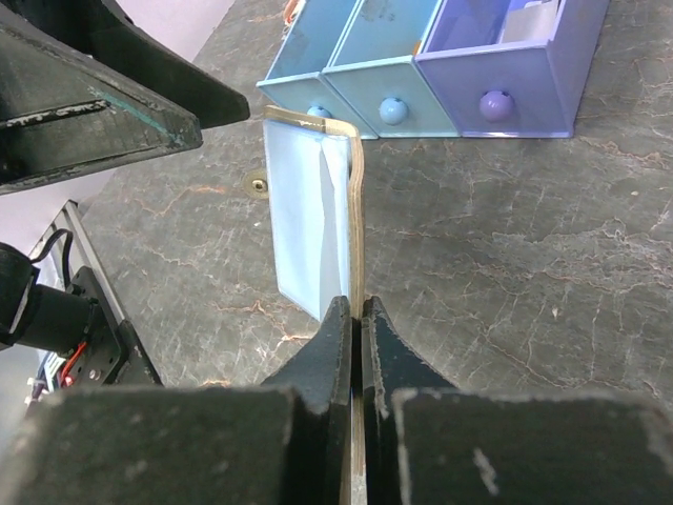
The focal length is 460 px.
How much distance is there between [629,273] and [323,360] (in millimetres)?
192

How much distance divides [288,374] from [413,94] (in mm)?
244

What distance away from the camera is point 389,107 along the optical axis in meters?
0.30

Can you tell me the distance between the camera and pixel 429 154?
1.066 ft

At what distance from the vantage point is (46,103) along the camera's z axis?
0.18m

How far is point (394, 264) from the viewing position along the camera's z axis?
304 mm

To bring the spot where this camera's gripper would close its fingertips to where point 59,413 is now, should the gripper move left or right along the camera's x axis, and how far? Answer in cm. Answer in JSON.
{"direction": "left", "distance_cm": 2.8}

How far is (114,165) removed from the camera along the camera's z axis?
187 millimetres

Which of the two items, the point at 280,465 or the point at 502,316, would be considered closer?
the point at 280,465

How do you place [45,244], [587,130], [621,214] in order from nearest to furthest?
[621,214], [587,130], [45,244]

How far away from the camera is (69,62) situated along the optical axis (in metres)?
0.17

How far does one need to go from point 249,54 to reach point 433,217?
39.1cm

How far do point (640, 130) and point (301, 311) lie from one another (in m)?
0.24

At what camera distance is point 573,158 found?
0.26 meters

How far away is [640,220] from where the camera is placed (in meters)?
0.22

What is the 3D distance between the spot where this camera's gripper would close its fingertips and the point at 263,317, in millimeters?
224

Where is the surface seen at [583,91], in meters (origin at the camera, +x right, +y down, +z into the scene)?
(0.152, -0.099, 0.269)

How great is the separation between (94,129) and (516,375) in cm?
22.2

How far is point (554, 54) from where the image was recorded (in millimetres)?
216

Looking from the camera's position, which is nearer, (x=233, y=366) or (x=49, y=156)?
(x=49, y=156)

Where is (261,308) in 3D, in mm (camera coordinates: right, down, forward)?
(-59, 45, 366)

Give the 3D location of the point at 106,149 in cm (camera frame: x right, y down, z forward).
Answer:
(-9.0, -4.0, 18.4)

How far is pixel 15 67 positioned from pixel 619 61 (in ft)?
1.00

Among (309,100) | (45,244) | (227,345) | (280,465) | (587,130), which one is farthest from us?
(45,244)

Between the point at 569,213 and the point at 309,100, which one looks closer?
the point at 569,213

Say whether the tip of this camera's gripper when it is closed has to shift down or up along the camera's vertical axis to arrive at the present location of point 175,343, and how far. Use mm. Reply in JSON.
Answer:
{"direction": "down", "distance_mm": 65}

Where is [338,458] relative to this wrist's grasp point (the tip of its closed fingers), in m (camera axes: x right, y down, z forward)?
(-0.007, 0.007, -0.095)
